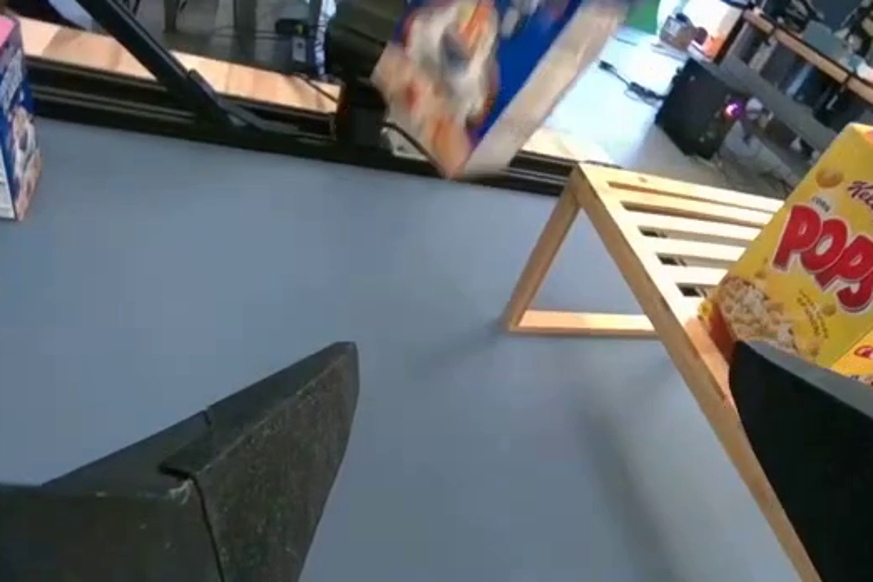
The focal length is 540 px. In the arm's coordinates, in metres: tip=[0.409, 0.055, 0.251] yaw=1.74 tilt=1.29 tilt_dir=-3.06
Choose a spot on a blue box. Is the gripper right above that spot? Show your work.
Blue box: pixel (5, 146)
Spot straight below the gripper: below the picture
Offset right in the picture ~ -0.297 m
Offset up in the picture ~ 0.247 m
Picture right, in the arm's axes = (cos(yaw), sin(yaw)) = (cos(1.74), sin(1.74)) = (-0.168, 0.986)
Picture up, in the arm's axes = (-sin(yaw), cos(yaw)) = (-0.986, -0.168)
Move = offset right * picture right + offset up * picture up = -0.297 * (-0.168, 0.986) + 0.247 * (-0.986, -0.168) = (-0.194, -0.334) m
Target = tip + move = (0.409, 0.055) + (-0.194, -0.334) = (0.215, -0.279) m
Distance to move = sqrt((-0.194)**2 + (-0.334)**2) = 0.386 m
Lined up (within 0.02 m)? 0.386 >= 0.02, so no
